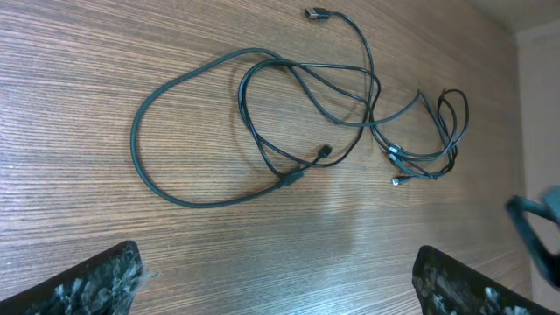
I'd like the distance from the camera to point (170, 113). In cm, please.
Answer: 23.5
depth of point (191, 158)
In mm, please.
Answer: 242
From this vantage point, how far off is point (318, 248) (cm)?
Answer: 31.3
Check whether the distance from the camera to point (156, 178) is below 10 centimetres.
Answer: No.
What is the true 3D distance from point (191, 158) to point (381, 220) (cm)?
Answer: 25.9
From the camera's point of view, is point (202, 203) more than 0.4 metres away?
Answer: No.
